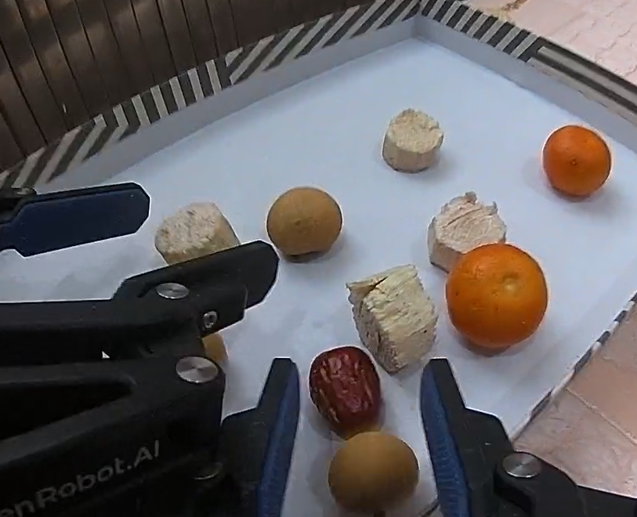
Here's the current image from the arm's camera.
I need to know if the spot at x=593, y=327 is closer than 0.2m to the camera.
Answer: Yep
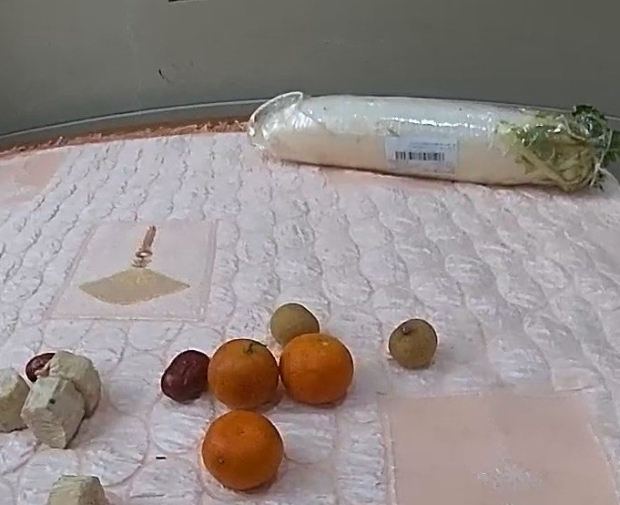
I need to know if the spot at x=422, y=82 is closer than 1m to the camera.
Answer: Yep
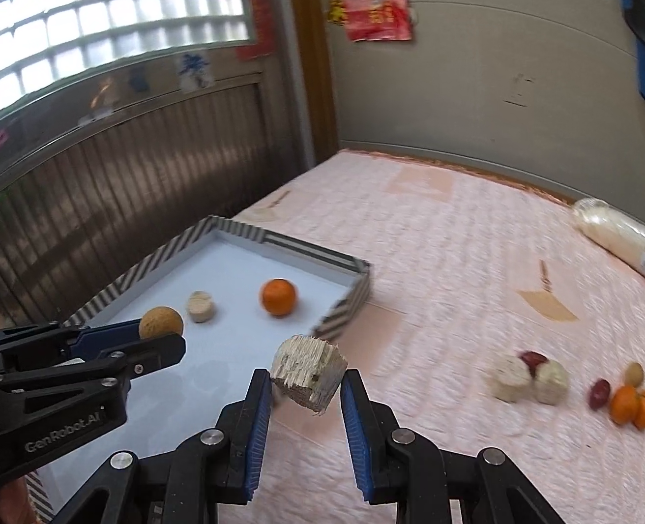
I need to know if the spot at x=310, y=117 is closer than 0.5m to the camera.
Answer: Nope
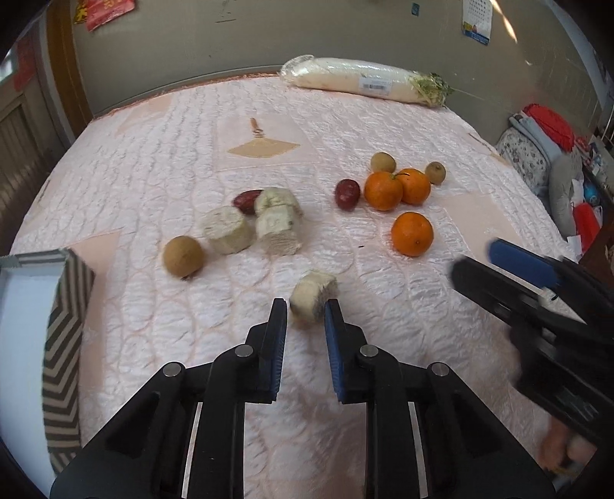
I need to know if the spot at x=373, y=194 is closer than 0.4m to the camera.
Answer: Yep
